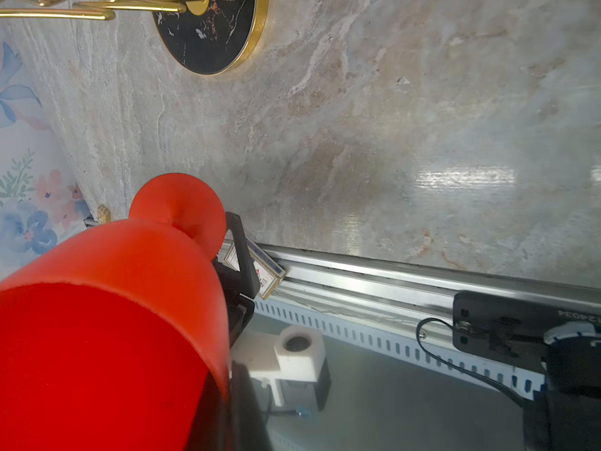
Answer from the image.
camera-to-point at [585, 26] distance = 24.3 centimeters
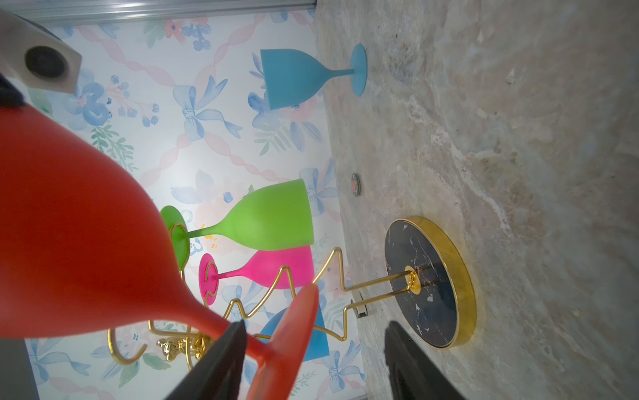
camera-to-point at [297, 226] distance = 25.5 centimeters
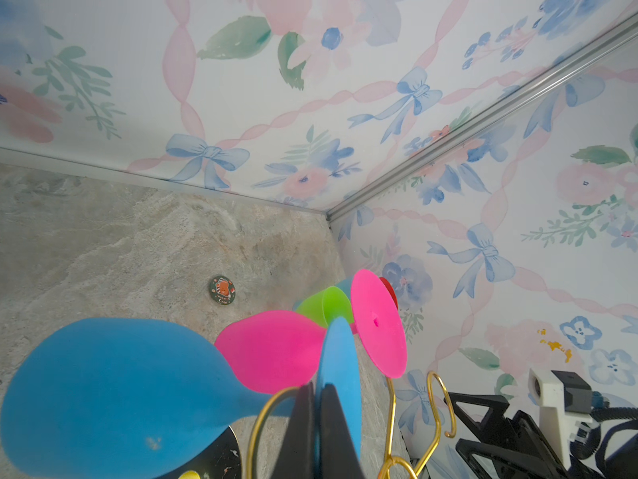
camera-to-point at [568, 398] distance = 29.0 centimeters
